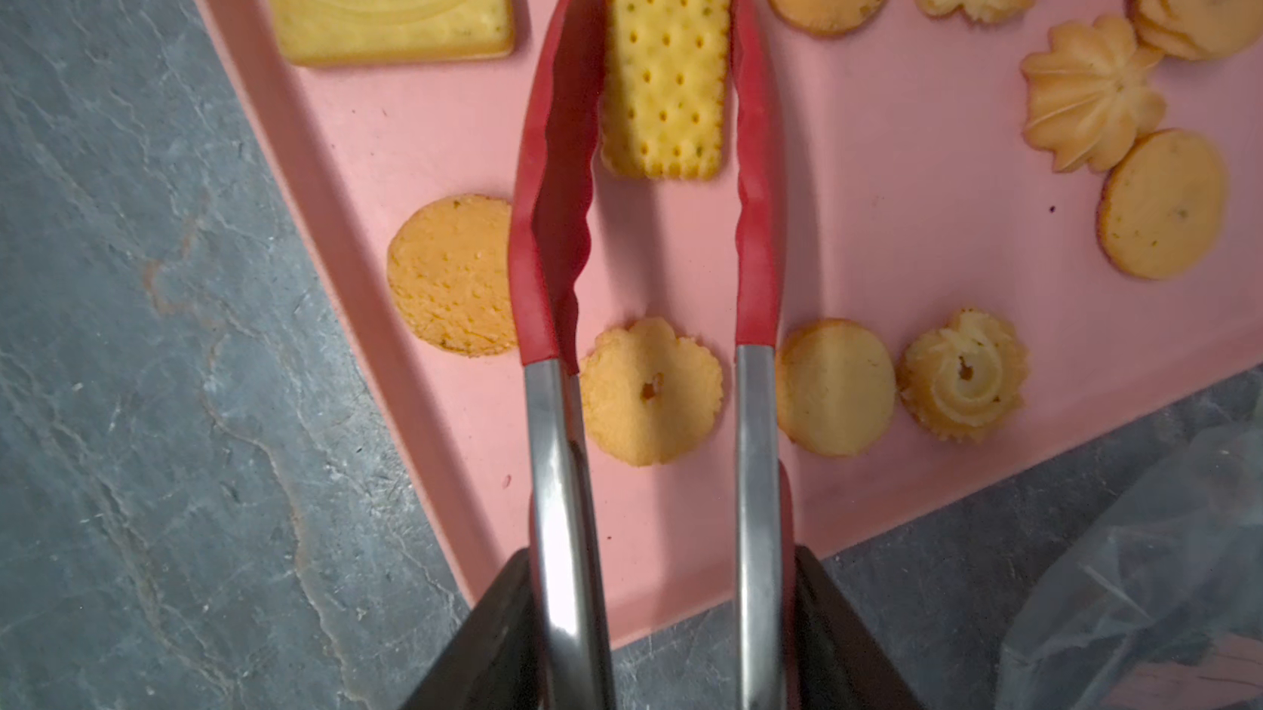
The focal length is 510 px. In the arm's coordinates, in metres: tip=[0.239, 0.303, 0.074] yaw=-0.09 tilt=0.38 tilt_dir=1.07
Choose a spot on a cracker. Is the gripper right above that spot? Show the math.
Cracker: at (665, 72)
Where the gripper would land: (639, 464)
Gap right in the picture ≈ 0.005 m
Gap up in the picture ≈ 0.099 m
Picture right, in the arm's axes = (cos(yaw), sin(yaw)) = (cos(-0.09), sin(-0.09)) = (0.996, -0.090)
Picture up, in the arm's axes = (-sin(yaw), cos(yaw)) = (0.090, 0.996)
Move = gap right × picture right + gap up × picture up = 0.005 × (0.996, -0.090) + 0.099 × (0.090, 0.996) = (0.014, 0.098) m
New position = tip + move = (0.239, 0.303) + (0.014, 0.098) = (0.253, 0.401) m
Distance to move = √(0.014² + 0.098²) = 0.099 m
Lined up (within 0.02 m)? 0.099 ≥ 0.02, so no
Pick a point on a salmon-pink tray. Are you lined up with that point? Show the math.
Salmon-pink tray: at (892, 239)
Where the gripper would land: (639, 464)
Gap right in the picture ≈ 0.078 m
Gap up in the picture ≈ 0.061 m
Picture right, in the arm's axes = (cos(yaw), sin(yaw)) = (cos(-0.09), sin(-0.09)) = (0.996, -0.090)
Picture up, in the arm's axes = (-sin(yaw), cos(yaw)) = (0.090, 0.996)
Move = gap right × picture right + gap up × picture up = 0.078 × (0.996, -0.090) + 0.061 × (0.090, 0.996) = (0.083, 0.054) m
New position = tip + move = (0.239, 0.303) + (0.083, 0.054) = (0.322, 0.357) m
Distance to move = √(0.083² + 0.054²) = 0.099 m
Lined up (within 0.02 m)? 0.099 ≥ 0.02, so no
